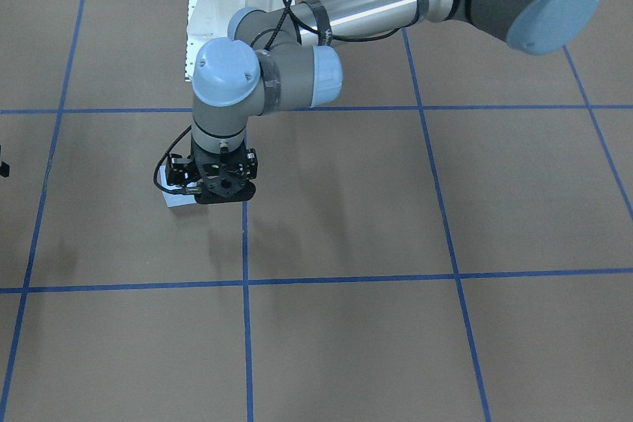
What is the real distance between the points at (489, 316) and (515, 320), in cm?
4.6
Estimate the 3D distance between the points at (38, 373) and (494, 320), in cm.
80.6
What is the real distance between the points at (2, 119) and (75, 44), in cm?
25.0
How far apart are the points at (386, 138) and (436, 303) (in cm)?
37.2
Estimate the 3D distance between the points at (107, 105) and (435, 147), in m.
0.722
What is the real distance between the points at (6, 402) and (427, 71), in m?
1.088
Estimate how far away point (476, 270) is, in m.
0.871
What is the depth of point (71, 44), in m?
1.057
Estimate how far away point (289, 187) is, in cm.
92.1
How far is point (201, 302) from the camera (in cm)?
81.6
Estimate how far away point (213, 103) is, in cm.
53.9
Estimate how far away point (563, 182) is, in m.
0.965
